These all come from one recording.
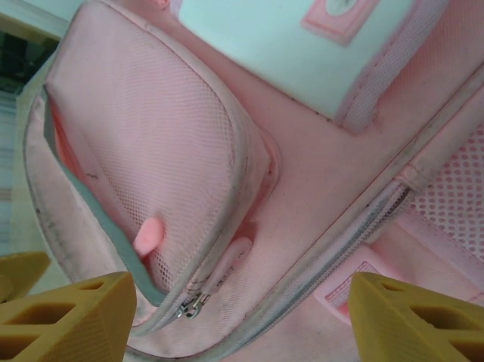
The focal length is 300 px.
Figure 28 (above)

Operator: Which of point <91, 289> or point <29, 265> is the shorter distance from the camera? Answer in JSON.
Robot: {"value": "point <91, 289>"}
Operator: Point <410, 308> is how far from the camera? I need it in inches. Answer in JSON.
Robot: {"value_in": 2.8}
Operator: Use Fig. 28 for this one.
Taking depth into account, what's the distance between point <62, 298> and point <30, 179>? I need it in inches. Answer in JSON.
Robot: {"value_in": 7.7}
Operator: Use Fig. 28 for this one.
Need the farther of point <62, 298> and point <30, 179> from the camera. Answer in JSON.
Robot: {"value": "point <30, 179>"}
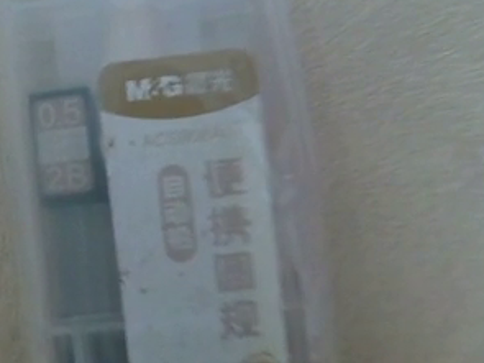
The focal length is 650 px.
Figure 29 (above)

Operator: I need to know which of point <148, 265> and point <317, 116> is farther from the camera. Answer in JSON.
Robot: {"value": "point <317, 116>"}
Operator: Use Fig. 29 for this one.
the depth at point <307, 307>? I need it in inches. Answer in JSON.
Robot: {"value_in": 4.1}
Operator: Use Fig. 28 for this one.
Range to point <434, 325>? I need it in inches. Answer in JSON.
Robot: {"value_in": 2.9}
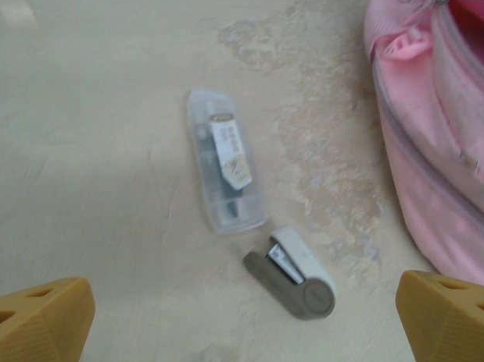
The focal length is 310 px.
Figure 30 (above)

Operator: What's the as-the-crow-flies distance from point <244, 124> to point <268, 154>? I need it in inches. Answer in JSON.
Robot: {"value_in": 1.5}
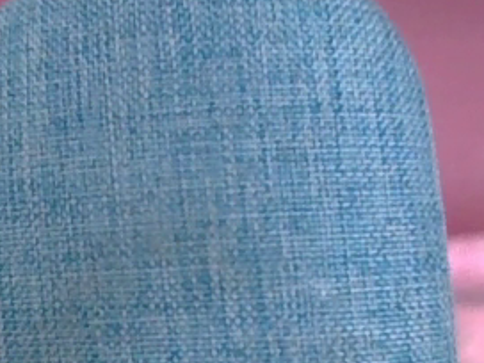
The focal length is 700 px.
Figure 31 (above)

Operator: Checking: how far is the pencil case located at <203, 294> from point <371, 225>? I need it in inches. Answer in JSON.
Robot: {"value_in": 0.7}
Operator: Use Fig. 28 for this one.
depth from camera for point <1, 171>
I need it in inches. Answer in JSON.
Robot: {"value_in": 28.3}
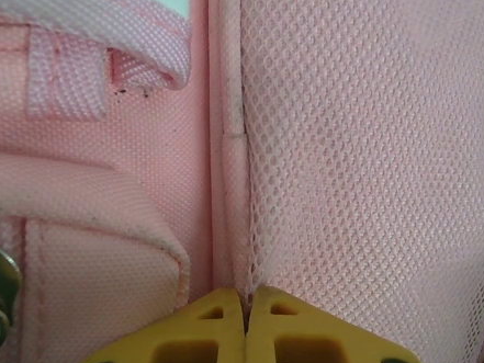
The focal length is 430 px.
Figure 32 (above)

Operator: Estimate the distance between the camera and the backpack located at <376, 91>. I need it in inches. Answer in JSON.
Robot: {"value_in": 4.0}
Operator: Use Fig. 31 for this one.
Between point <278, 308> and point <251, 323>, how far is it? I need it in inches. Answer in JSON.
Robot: {"value_in": 0.1}
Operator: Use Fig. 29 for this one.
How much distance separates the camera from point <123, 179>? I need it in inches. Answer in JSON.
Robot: {"value_in": 3.3}
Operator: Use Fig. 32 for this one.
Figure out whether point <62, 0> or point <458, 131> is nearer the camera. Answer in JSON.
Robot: {"value": "point <62, 0>"}
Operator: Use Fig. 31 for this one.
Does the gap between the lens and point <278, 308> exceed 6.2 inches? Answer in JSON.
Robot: {"value": false}
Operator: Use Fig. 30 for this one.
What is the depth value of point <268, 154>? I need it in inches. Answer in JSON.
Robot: {"value_in": 10.9}
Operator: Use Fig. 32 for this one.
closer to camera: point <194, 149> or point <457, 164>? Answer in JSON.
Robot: {"value": "point <194, 149>"}
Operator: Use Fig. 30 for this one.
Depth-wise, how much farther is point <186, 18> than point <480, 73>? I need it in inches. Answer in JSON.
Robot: {"value_in": 5.2}
